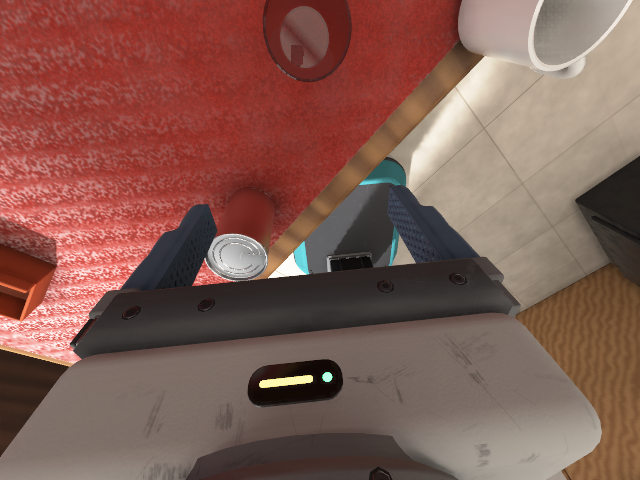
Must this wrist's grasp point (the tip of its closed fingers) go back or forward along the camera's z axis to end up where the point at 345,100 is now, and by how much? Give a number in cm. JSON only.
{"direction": "forward", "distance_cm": 12.1}

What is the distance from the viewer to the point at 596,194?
1.207 meters

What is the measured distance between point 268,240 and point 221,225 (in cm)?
5.1

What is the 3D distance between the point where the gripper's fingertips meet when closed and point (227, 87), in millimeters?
196

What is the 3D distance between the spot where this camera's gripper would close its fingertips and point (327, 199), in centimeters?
20.1

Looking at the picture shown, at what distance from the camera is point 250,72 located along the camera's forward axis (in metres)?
0.263

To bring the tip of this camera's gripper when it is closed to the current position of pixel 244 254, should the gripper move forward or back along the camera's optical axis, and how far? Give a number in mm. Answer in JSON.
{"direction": "forward", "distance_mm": 99}

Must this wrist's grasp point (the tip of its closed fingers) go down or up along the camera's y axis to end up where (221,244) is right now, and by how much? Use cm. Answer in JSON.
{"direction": "down", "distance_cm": 2.4}

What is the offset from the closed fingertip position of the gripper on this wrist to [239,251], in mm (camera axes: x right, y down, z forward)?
(-70, 32, 99)

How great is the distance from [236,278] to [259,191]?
118 mm

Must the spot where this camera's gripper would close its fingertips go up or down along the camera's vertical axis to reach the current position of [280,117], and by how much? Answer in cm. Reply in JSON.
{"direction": "up", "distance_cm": 11.9}

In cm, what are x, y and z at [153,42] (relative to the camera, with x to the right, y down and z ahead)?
(-15.9, -18.8, 24.4)

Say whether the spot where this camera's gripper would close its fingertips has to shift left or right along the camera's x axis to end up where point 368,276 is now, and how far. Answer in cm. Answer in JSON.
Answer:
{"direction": "right", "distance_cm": 2.6}

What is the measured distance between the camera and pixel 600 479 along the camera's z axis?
119.4cm

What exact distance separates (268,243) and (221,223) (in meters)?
0.053

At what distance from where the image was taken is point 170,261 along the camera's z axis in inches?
4.35

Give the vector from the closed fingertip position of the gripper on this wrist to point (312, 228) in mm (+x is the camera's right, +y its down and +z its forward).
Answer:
(0, 2, 224)

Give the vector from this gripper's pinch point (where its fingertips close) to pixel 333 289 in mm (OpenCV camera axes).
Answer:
(16, 34, -90)

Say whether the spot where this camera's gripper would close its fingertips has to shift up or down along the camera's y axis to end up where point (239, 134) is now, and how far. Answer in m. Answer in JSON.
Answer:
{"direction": "up", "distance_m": 0.102}

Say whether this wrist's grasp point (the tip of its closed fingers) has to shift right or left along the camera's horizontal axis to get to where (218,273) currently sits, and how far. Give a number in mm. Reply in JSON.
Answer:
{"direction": "left", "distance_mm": 97}
